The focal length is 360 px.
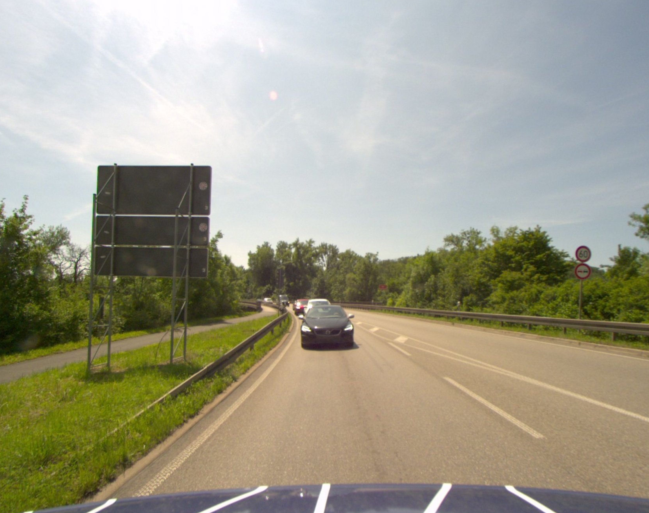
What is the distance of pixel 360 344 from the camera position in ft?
44.1

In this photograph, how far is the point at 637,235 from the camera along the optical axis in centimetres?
3696

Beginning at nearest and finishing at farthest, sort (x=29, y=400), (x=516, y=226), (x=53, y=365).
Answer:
(x=29, y=400) → (x=53, y=365) → (x=516, y=226)

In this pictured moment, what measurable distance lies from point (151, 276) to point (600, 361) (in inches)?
454

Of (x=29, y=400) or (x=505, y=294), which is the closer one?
(x=29, y=400)

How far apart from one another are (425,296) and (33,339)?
26543 millimetres

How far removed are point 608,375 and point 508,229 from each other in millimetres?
27166

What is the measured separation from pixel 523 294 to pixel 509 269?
16.5 feet

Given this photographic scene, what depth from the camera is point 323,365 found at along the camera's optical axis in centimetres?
894

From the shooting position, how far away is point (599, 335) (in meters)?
12.4

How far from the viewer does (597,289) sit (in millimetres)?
15239

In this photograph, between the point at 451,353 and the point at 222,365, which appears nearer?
the point at 222,365

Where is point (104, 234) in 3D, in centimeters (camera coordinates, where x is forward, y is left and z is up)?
(931, 558, 52)

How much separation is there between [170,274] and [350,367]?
16.8ft

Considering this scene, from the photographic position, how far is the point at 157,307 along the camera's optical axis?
21.4 meters

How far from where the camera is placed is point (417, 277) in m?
33.0

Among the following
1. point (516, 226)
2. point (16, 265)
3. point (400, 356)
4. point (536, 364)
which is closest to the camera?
point (536, 364)

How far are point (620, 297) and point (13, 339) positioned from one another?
22837mm

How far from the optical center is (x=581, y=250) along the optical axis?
1255 centimetres

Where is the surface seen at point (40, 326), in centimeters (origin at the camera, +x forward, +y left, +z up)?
(1356, 1089, -272)

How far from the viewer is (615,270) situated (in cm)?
3749

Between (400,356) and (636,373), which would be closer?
(636,373)

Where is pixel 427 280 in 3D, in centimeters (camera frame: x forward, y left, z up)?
(3240, -940, -224)
